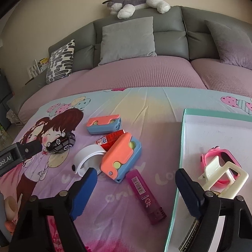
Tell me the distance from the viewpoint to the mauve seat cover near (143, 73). 44.9 cm
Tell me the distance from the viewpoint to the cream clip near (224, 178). 10.7 cm
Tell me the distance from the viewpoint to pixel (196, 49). 61.1 cm
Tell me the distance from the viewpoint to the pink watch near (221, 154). 12.6 cm
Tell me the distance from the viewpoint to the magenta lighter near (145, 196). 12.6 cm
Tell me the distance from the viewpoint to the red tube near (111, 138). 19.9 cm
